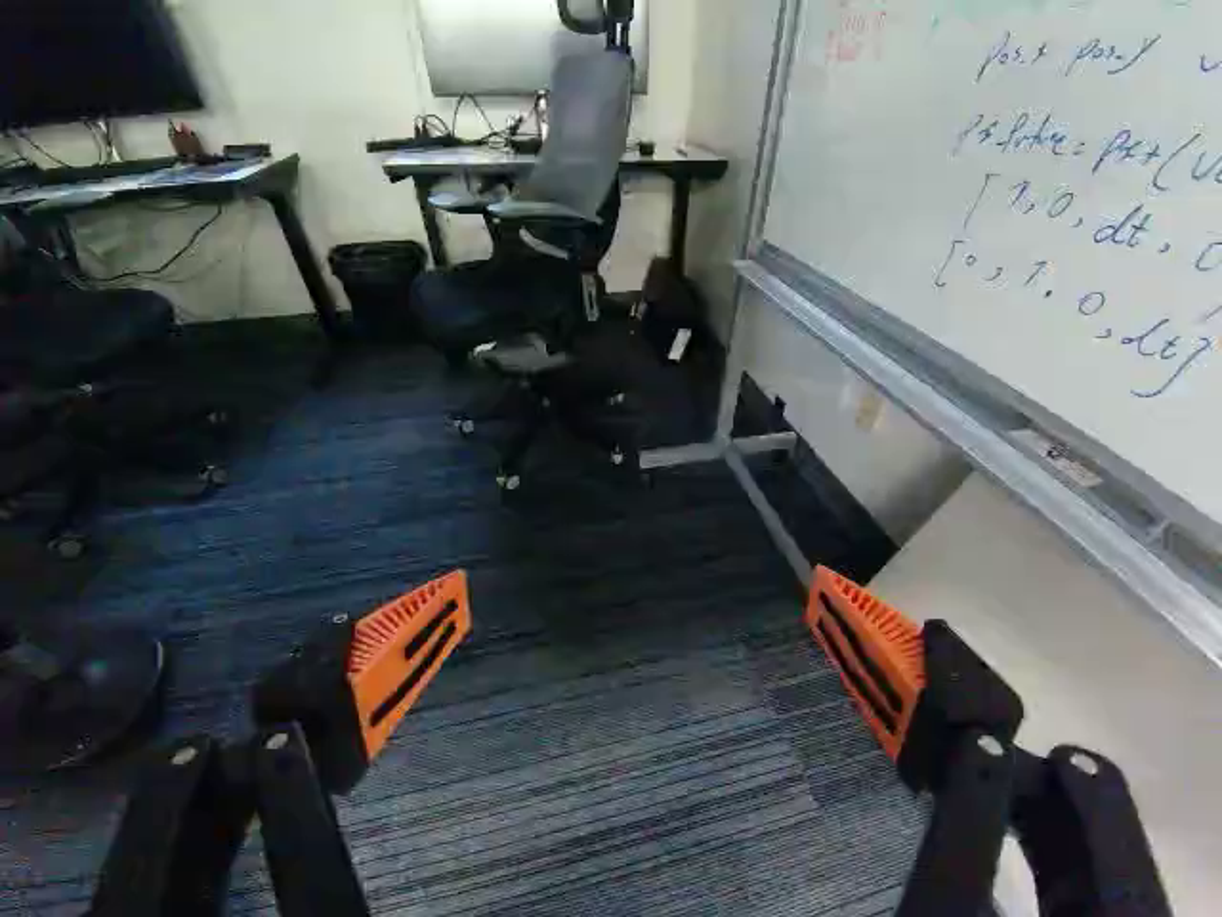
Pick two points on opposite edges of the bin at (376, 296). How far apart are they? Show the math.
True size ≈ 43.4 cm
Edge pixels: (376, 241), (376, 341)
Apparent size = 341 − 241 = 100 px
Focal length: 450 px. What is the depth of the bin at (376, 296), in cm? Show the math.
Distance from the camera = focal length × true size ÷ apparent size = 450 × 43.4 ÷ 100 = 195.3 cm
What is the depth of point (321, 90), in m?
1.690
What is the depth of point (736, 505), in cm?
141.0
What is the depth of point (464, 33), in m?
1.581
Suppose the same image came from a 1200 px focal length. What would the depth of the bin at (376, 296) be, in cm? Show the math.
Distance from the camera = focal length × true size ÷ apparent size = 1200 × 43.4 ÷ 100 = 520.8 cm
